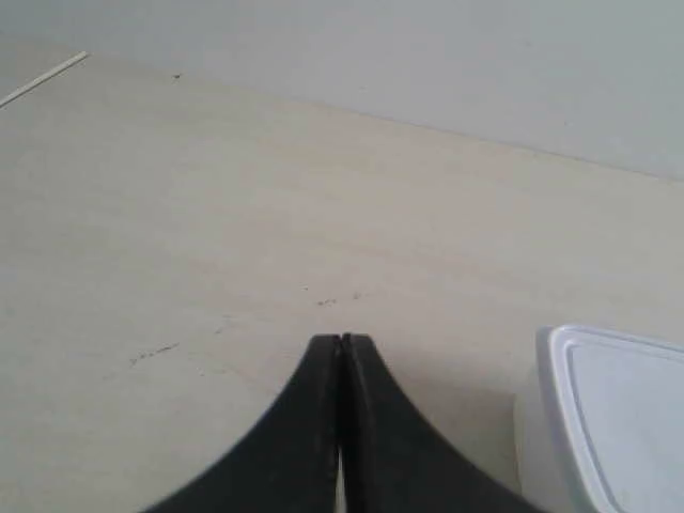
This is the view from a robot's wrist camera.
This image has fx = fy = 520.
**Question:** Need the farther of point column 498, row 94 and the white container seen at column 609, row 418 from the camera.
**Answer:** point column 498, row 94

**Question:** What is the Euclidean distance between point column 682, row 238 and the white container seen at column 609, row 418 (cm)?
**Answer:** 37.1

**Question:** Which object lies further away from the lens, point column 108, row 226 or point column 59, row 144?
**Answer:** point column 59, row 144

